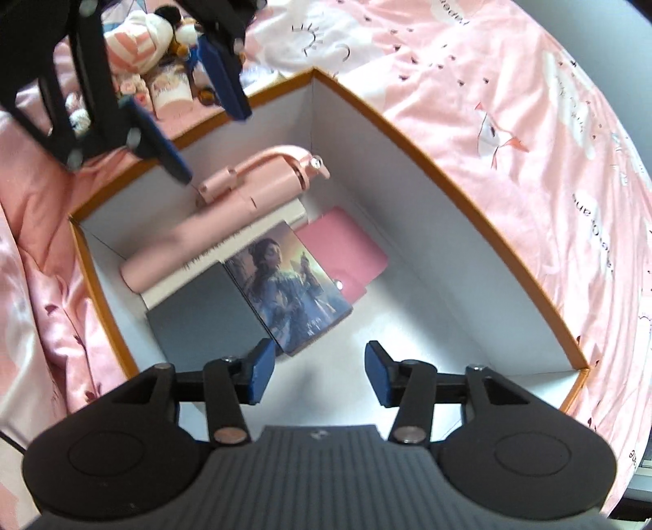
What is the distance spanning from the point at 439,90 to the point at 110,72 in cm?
33.2

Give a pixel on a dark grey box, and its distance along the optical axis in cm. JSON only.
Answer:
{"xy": [203, 319], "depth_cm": 20.4}

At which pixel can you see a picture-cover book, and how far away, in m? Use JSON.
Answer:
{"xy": [294, 285], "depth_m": 0.223}

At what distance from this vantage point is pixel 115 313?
15.5cm

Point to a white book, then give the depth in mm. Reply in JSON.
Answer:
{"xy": [242, 240], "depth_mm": 239}

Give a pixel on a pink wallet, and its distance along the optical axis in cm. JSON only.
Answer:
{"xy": [346, 253], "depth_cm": 25.5}

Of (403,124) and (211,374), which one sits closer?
(211,374)

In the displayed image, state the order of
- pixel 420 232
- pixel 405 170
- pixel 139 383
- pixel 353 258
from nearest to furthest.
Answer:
pixel 139 383
pixel 405 170
pixel 420 232
pixel 353 258

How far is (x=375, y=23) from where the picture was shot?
0.324 metres

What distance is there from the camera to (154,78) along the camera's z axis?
10.14 inches

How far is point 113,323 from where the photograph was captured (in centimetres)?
14.5

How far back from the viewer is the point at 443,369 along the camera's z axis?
0.809 feet

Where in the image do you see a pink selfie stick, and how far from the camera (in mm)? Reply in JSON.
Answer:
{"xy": [244, 203], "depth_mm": 225}

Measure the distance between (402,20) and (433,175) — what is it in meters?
0.439

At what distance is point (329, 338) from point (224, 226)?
0.122m

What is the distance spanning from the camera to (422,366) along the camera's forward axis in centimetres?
9.3

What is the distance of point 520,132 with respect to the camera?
33.9 centimetres

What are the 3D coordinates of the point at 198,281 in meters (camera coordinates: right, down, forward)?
(-0.089, 0.005, 0.212)

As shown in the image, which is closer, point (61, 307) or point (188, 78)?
point (61, 307)

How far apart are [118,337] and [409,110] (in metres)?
0.321

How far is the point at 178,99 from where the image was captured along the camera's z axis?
25.6 centimetres

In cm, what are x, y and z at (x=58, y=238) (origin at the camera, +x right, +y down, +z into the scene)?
(-25.4, -3.5, 21.5)
